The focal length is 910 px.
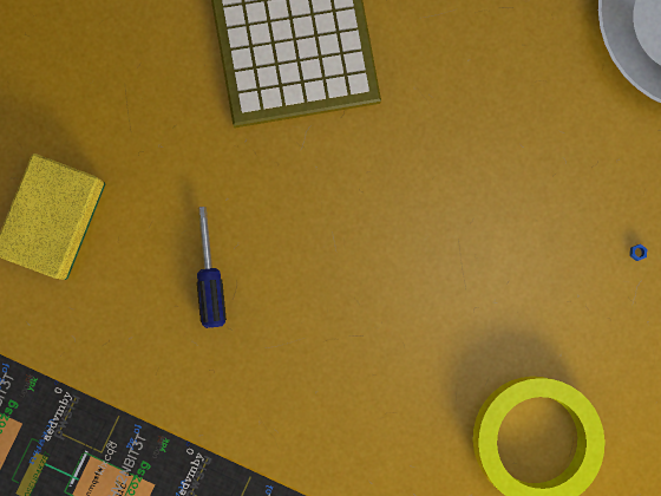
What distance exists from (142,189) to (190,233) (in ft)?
0.185

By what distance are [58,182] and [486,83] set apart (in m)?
0.379

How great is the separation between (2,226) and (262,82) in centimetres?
24.7

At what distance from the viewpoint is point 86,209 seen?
0.754 m

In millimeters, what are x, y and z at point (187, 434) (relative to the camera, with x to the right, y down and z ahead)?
(-122, 158, 775)

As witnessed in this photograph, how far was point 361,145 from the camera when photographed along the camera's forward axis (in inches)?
31.41

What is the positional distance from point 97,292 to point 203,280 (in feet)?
0.310

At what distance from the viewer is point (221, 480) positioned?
1.380m

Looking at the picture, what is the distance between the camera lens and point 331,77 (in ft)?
2.580

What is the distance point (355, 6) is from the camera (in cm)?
79.1

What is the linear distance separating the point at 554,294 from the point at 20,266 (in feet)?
1.513

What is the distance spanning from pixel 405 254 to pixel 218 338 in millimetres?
177

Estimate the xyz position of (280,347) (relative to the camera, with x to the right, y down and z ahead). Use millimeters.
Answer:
(-43, 86, 783)

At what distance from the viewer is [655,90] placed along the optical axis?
792mm

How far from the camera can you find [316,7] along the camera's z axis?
78.7 centimetres

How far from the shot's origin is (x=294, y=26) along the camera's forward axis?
78.5cm

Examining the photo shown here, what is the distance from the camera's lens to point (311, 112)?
78.5 cm

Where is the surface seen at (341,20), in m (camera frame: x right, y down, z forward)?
(0.010, -0.197, 0.787)
